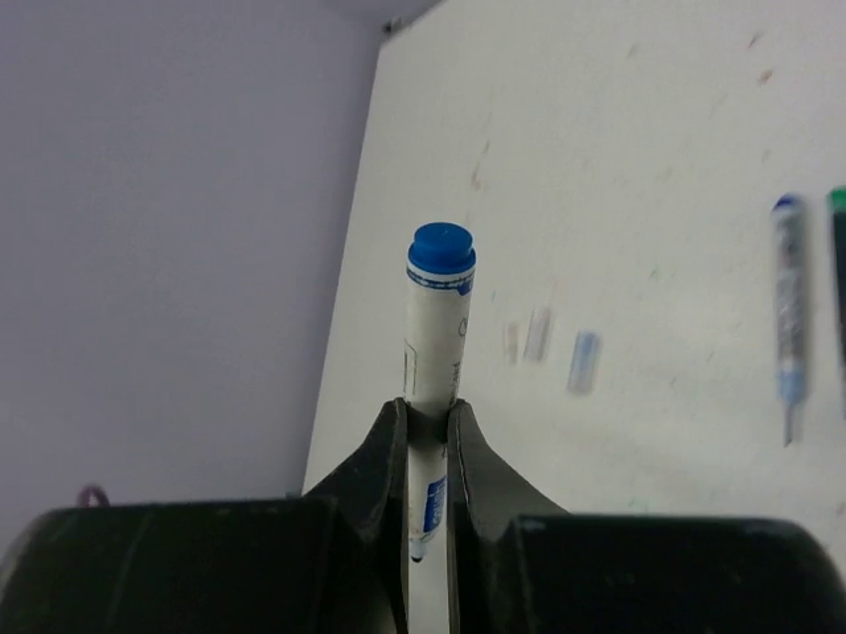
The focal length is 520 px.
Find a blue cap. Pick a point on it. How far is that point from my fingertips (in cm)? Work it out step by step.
Where the fingertips would meet: at (428, 387), depth: about 14.9 cm
Blue cap: at (442, 247), depth: about 10.9 cm
Forward = object depth - fingertip depth = 10.9 - 14.9 = -4.0 cm
Right of the fingertips: about 0.3 cm
Down from the fingertips: about -3.4 cm
Total distance = sqrt(forward^2 + right^2 + down^2) = sqrt((-4.0)^2 + 0.3^2 + (-3.4)^2) = 5.3 cm
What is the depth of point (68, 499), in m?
0.65
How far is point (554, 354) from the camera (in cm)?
38.7
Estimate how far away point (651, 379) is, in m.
0.32
